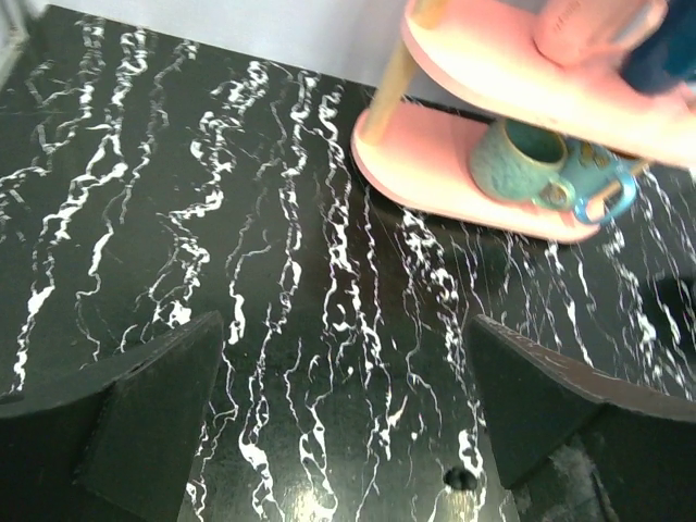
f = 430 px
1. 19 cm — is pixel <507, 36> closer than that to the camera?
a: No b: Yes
a
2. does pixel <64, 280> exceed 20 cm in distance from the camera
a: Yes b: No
a
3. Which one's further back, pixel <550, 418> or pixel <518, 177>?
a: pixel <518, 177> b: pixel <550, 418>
a
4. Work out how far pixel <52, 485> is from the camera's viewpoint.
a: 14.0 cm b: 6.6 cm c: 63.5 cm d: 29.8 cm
b
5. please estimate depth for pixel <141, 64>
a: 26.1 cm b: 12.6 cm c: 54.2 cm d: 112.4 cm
c
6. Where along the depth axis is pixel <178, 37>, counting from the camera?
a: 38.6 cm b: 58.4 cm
b
